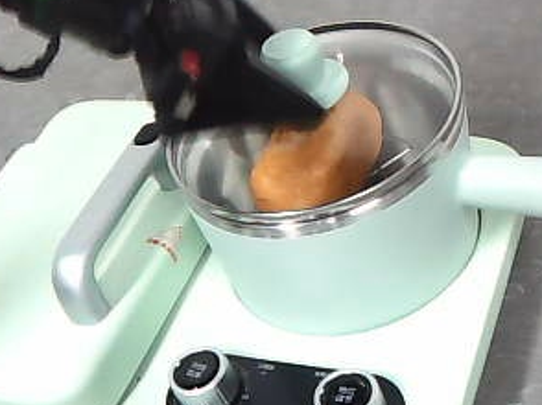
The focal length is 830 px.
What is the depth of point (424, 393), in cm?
41.3
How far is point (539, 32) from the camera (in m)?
0.663
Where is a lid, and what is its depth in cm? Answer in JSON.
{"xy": [400, 69], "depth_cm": 45.4}
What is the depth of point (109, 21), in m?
0.343
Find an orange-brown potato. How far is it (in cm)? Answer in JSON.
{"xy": [306, 166], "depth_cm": 42.7}
